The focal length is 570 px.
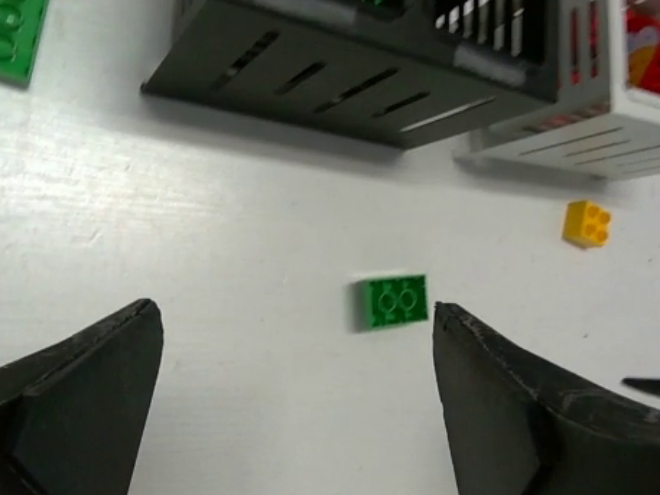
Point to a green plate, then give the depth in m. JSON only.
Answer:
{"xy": [9, 12], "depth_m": 0.279}

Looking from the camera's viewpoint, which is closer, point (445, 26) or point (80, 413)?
point (80, 413)

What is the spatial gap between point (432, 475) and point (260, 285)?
0.191m

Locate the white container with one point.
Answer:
(643, 87)

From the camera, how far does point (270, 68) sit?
27.3 cm

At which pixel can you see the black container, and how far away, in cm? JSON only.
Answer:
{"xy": [357, 0], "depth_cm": 23.5}

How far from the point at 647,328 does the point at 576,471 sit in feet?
1.815

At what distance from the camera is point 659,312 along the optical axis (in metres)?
0.555

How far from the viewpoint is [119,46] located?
31.3 centimetres

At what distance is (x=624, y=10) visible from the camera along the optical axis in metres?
0.377

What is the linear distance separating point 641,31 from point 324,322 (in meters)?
0.274

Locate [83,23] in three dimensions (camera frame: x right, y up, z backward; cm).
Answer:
(-13.5, 12.2, -30.4)

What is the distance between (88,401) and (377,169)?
12.43 inches

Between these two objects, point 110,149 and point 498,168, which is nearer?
point 110,149

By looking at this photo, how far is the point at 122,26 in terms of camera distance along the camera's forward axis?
12.38 inches

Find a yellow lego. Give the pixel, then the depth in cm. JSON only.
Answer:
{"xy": [588, 221], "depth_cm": 47.9}

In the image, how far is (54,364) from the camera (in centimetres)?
9.6

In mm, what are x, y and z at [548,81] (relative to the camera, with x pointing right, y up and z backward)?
(113, 86, -295)

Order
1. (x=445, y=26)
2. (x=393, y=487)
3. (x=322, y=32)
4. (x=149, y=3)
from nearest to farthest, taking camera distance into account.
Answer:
(x=322, y=32), (x=149, y=3), (x=445, y=26), (x=393, y=487)

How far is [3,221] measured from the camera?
280mm

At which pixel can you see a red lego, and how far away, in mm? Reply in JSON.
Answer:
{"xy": [650, 45], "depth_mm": 356}

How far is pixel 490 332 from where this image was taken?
118mm
